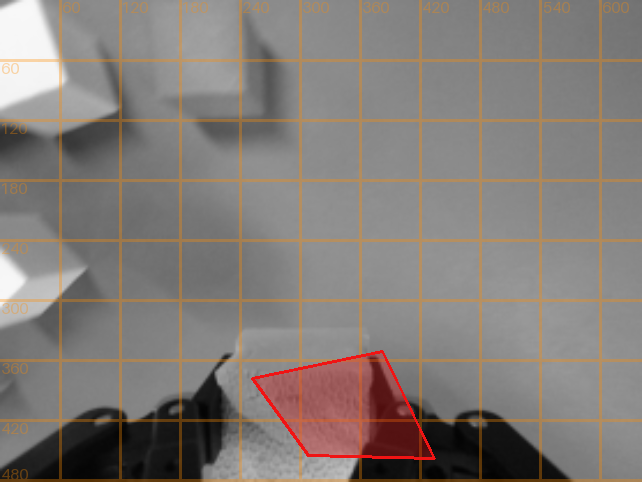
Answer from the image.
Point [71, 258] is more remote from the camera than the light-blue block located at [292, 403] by 18.8 centimeters.
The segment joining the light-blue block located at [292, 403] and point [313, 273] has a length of 18.6 centimeters.
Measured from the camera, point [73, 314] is 32.8 centimeters away.
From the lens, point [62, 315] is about 32.8 centimeters away.
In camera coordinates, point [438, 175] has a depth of 30.3 centimeters.
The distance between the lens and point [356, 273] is 31.2 centimeters.
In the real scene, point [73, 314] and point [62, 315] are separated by 1.0 centimeters, point to point.
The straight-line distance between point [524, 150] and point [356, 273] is 16.1 centimeters.
